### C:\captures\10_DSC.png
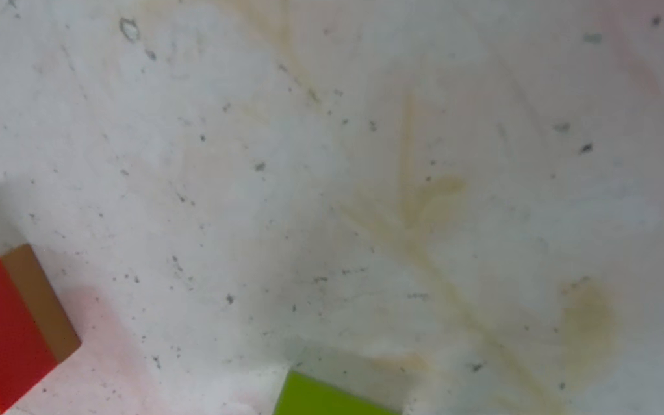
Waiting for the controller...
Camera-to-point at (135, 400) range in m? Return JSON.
{"result_m": 0.13}
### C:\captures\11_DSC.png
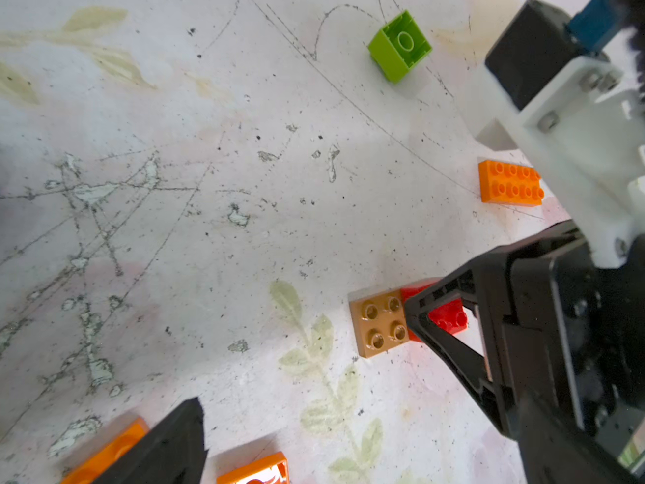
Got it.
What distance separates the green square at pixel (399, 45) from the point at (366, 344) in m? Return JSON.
{"result_m": 0.19}
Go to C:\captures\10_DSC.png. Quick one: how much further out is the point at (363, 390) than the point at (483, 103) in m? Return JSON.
{"result_m": 0.02}
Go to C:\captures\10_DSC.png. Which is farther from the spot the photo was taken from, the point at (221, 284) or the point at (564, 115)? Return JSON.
{"result": "point at (221, 284)"}
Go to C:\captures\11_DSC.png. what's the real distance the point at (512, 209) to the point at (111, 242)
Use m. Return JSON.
{"result_m": 0.28}
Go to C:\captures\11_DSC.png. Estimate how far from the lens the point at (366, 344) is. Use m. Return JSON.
{"result_m": 0.20}
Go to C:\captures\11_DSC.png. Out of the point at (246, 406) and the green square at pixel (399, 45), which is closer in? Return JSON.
{"result": "point at (246, 406)"}
